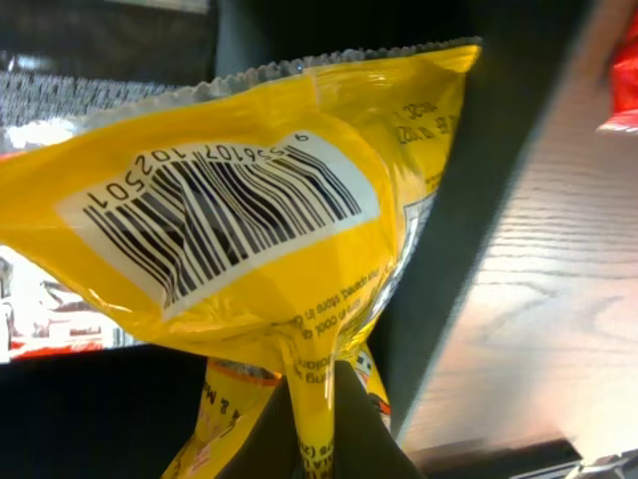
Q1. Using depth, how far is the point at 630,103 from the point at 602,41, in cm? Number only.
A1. 2.9

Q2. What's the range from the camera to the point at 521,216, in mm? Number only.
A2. 233

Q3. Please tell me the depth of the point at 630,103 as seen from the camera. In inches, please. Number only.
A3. 7.2

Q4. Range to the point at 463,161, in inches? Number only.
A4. 8.0

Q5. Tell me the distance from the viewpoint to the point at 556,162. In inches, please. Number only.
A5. 8.6

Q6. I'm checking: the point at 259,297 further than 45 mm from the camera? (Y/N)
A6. Y

